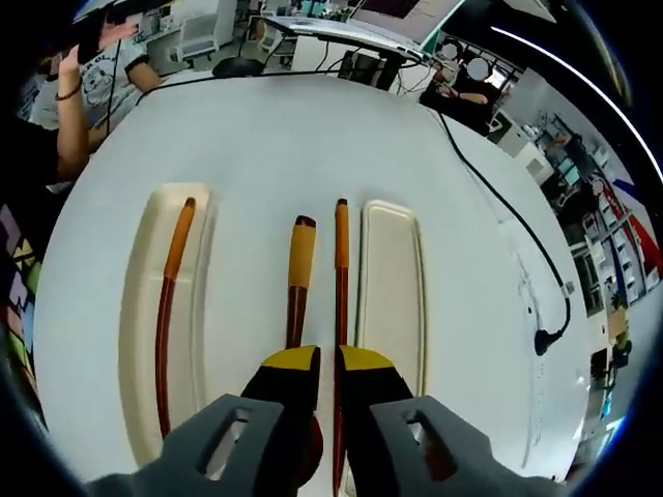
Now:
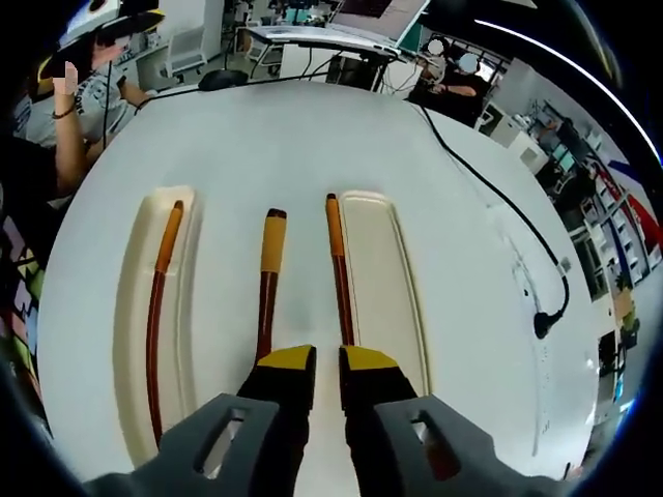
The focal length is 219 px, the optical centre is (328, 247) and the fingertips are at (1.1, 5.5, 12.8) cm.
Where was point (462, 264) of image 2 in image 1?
[473, 280]
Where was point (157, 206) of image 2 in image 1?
[166, 202]
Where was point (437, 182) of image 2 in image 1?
[454, 195]
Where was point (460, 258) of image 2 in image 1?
[471, 273]
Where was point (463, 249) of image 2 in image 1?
[475, 264]
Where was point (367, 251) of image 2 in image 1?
[386, 264]
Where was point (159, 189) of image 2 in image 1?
[167, 185]
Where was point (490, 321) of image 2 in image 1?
[493, 336]
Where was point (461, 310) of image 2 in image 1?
[467, 323]
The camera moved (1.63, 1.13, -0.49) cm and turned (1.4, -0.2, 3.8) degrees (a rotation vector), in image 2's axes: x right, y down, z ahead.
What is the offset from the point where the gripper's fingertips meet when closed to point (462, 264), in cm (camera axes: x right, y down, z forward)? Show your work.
Match in image 1: (473, 280)
Lens distortion: too large to triangulate
Depth by eye ~ 18.7 cm
Right of the camera ~ 13.2 cm
Down from the camera ~ 1.7 cm
From the fingertips = (right, down, depth) - fingertips = (13.2, 1.7, 18.7) - (1.1, 5.5, 12.8) = (12.1, -3.8, 5.9) cm
Between the fingers? no
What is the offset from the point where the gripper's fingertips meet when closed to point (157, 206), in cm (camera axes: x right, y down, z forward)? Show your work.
Match in image 1: (166, 202)
Lens distortion: too large to triangulate
Depth by eye ~ 14.1 cm
Right of the camera ~ -14.4 cm
Down from the camera ~ -3.5 cm
From the fingertips = (right, down, depth) - fingertips = (-14.4, -3.5, 14.1) - (1.1, 5.5, 12.8) = (-15.5, -9.0, 1.3) cm
Between the fingers? no
